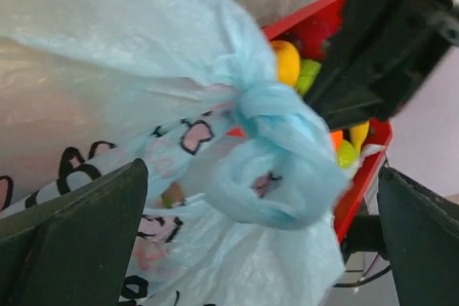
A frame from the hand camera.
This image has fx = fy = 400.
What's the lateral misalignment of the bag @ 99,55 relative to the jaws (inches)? About 3.1 inches to the left.
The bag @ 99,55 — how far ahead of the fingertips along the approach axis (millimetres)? Around 65 millimetres forward.
